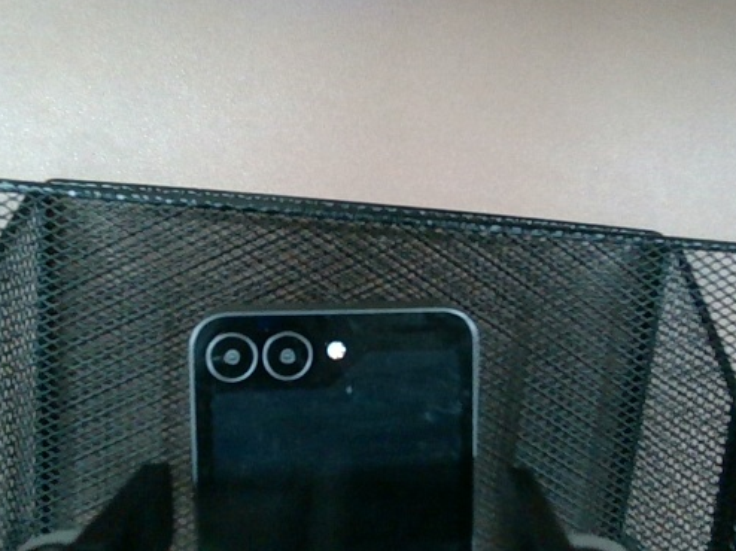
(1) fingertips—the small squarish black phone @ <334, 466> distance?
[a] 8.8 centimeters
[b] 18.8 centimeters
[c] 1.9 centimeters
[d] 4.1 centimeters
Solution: c
